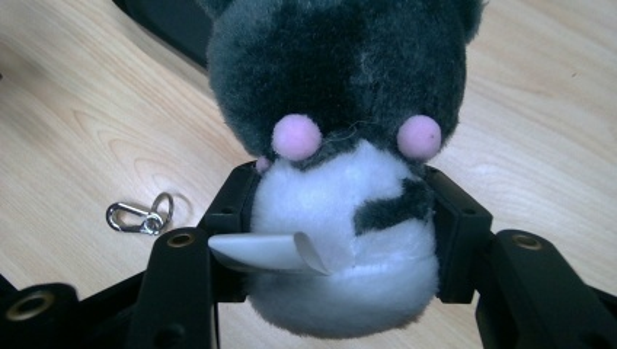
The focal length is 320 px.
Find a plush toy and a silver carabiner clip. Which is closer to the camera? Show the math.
Plush toy: pixel (336, 71), depth ≈ 6.4 cm
Silver carabiner clip: pixel (153, 224), depth ≈ 24.5 cm
Comparison: 6.4 < 24.5
Answer: plush toy
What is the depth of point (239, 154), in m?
0.251
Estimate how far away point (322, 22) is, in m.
0.062
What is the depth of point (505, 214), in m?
0.223
